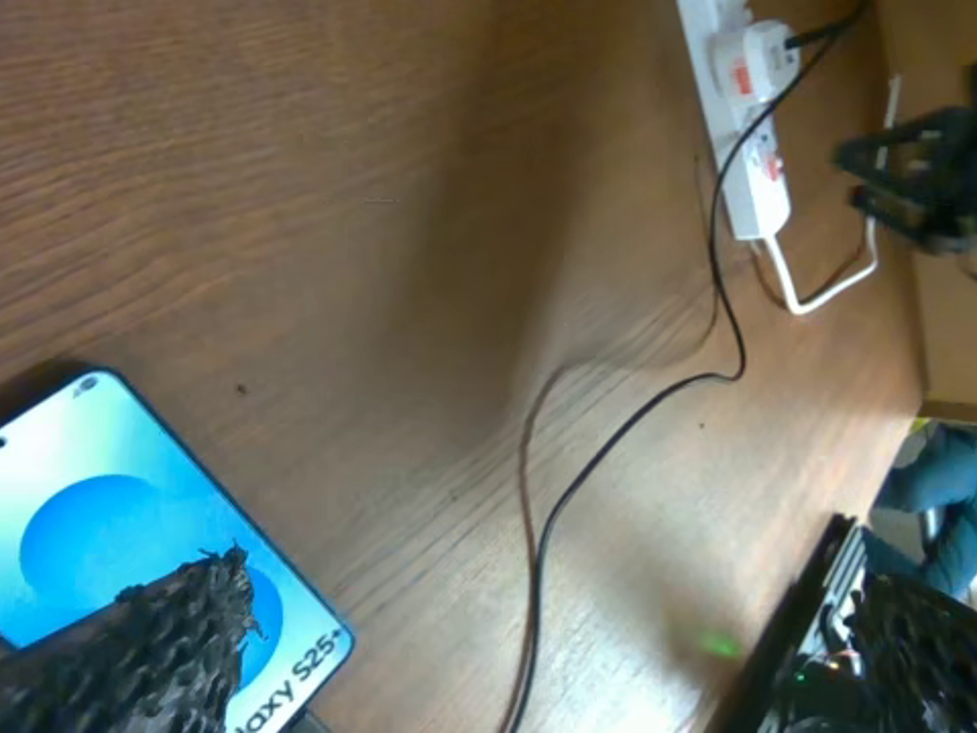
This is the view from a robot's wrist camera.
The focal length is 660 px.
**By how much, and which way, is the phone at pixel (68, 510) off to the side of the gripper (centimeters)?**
About 16.0 cm left, I think.

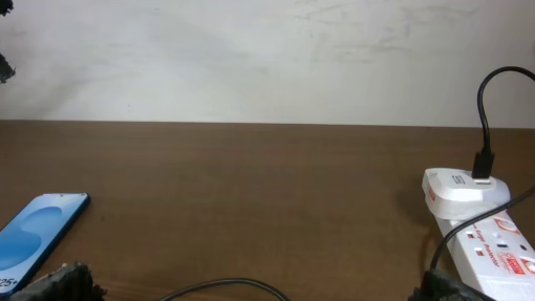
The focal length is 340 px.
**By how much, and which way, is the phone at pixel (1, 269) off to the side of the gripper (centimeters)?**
About 25.0 cm left, I think.

